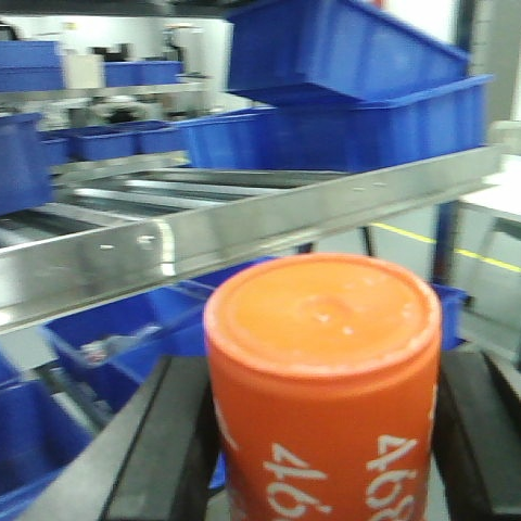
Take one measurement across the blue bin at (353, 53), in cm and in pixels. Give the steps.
Real span: about 52.4 cm
Opposite edges: (231, 53), (464, 53)
Span in pixels = 464 - 231 = 233 px
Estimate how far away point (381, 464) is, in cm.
8.8
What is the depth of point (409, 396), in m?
0.086
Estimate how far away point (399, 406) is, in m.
0.085
